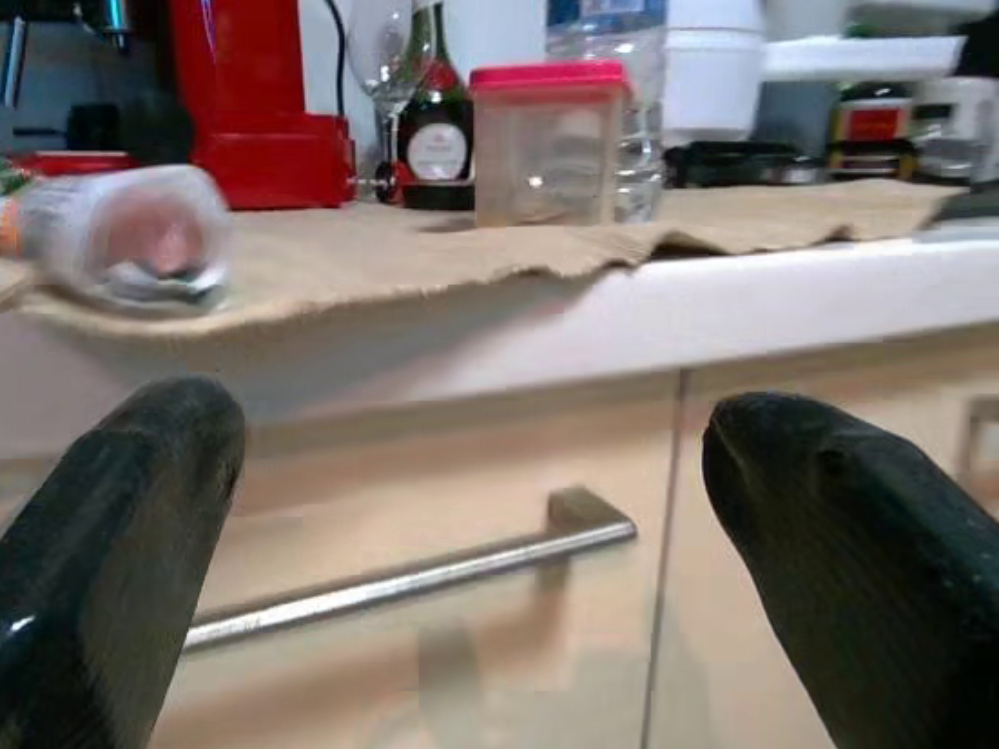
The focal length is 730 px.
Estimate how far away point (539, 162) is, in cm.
30.4
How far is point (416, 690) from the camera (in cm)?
26.4
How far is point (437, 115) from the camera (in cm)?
68.0
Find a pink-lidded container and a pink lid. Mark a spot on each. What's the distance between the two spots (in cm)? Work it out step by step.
Pink-lidded container: pixel (546, 116), depth ≈ 29.8 cm
Pink lid: pixel (610, 73), depth ≈ 29.3 cm
Gap across the image ≈ 2.9 cm
Depth gap = 29.8 − 29.3 = 0.5 cm
Total distance = √(gap across the image² + depth gap²) = √(2.9² + 0.5²) = 2.9 cm
